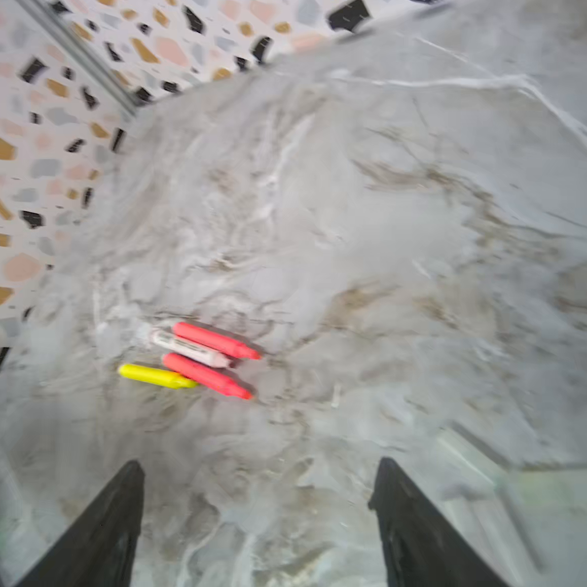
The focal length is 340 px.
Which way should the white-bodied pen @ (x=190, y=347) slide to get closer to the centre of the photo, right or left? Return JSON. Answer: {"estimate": "right"}
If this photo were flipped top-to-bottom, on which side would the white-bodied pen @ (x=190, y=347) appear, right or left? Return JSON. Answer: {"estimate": "left"}
